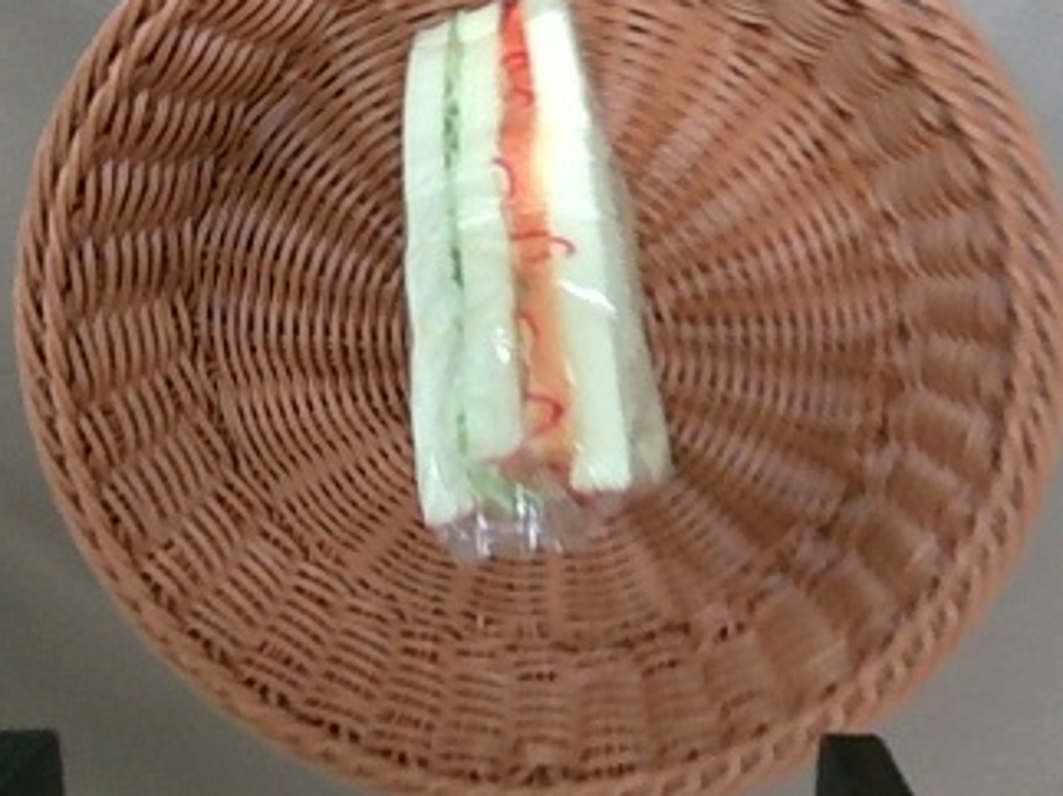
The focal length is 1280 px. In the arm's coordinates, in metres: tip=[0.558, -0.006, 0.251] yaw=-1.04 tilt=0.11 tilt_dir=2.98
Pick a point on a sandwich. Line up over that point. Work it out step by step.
Sandwich: at (531, 277)
Where the gripper would land: (527, 438)
Gap right in the image ≈ -0.001 m
Gap up in the image ≈ 0.031 m
Image right, in the arm's axes = (cos(yaw), sin(yaw)) = (cos(-1.04), sin(-1.04)) = (0.506, -0.862)
Image up, in the arm's axes = (-sin(yaw), cos(yaw)) = (0.862, 0.506)
Move = gap right * image right + gap up * image up = -0.001 * (0.506, -0.862) + 0.031 * (0.862, 0.506) = (0.026, 0.017) m
New position = tip + move = (0.558, -0.006) + (0.026, 0.017) = (0.584, 0.011) m
Length of the move = sqrt(0.026^2 + 0.017^2) = 0.031 m
Lined up to begin with (within 0.02 m)? 0.031 >= 0.02, so no
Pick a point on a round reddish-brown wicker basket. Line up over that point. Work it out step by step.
Round reddish-brown wicker basket: at (146, 393)
Where the gripper would land: (527, 438)
Gap right in the image ≈ -0.126 m
Gap up in the image ≈ -0.021 m (measured parallel to the ground, though from here the point appears above the landing spot)
Image right, in the arm's axes = (cos(yaw), sin(yaw)) = (cos(-1.04), sin(-1.04)) = (0.506, -0.862)
Image up, in the arm's axes = (-sin(yaw), cos(yaw)) = (0.862, 0.506)
Move = gap right * image right + gap up * image up = -0.126 * (0.506, -0.862) + (-0.021) * (0.862, 0.506) = (-0.082, 0.098) m
New position = tip + move = (0.558, -0.006) + (-0.082, 0.098) = (0.476, 0.092) m
Length of the move = sqrt((-0.082)^2 + 0.098^2) = 0.128 m
Lined up to begin with (within 0.02 m)? 0.128 >= 0.02, so no
